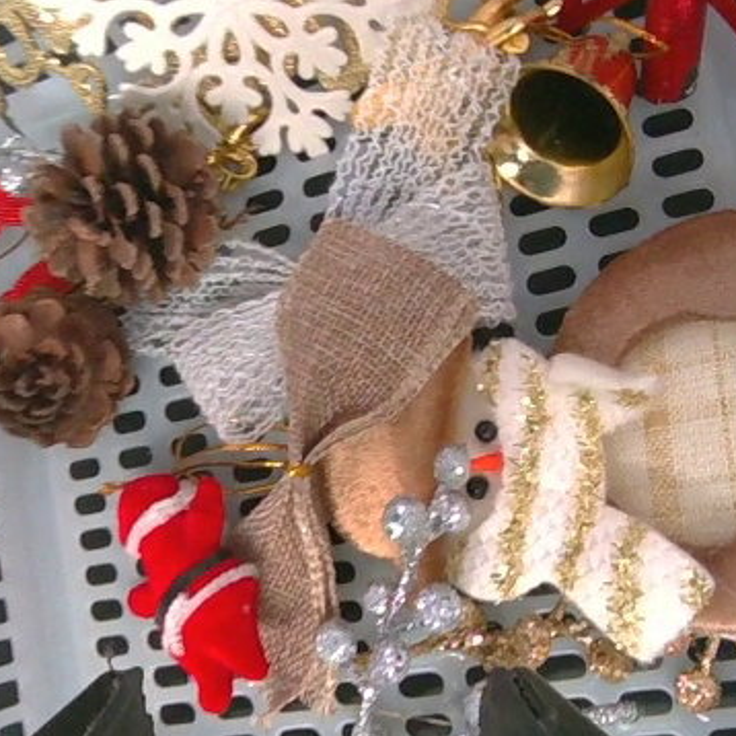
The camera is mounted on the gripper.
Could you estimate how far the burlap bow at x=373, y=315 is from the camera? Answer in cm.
16.8
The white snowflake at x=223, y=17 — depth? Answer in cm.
17.8
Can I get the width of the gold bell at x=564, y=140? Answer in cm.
2.5
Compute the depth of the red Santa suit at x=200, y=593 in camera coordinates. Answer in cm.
17.8
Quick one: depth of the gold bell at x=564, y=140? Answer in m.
0.171
